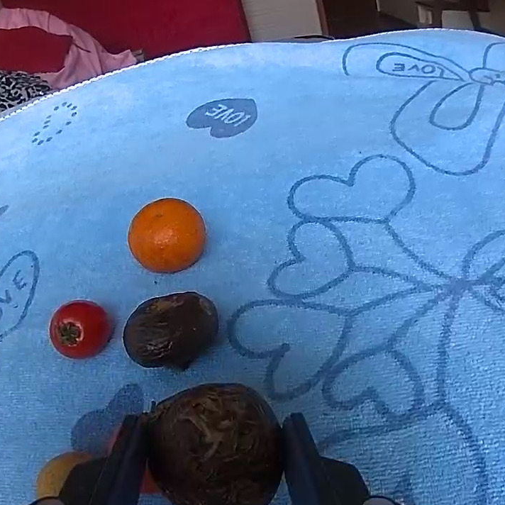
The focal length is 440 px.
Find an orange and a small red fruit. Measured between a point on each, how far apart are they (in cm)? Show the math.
Orange: pixel (168, 229), depth ≈ 21.2 cm
Small red fruit: pixel (81, 325), depth ≈ 18.8 cm
Difference across the image ≈ 5.9 cm
Depth difference = 21.2 - 18.8 = 2.4 cm
Straight-line distance = sqrt(difference across the image^2 + depth difference^2) = sqrt(5.9^2 + 2.4^2) = 6.4 cm
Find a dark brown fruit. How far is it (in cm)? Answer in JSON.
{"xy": [215, 459], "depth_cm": 10.8}
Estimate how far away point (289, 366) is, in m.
0.169
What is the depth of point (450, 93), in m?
0.275
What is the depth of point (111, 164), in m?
0.336
